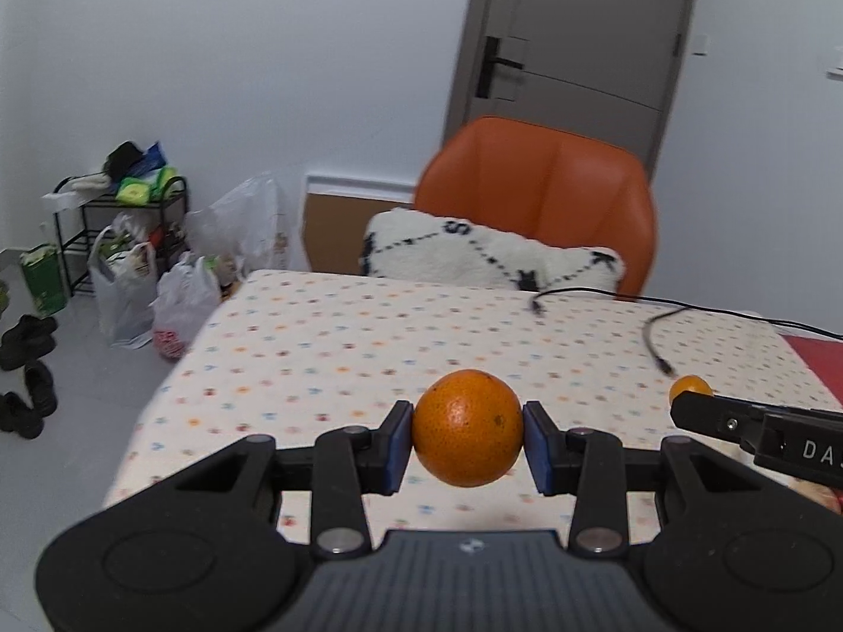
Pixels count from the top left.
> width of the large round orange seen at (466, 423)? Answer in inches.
1.4in.
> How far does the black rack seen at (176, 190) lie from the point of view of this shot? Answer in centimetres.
137.2cm.
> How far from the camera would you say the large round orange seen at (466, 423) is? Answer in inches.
5.2in.
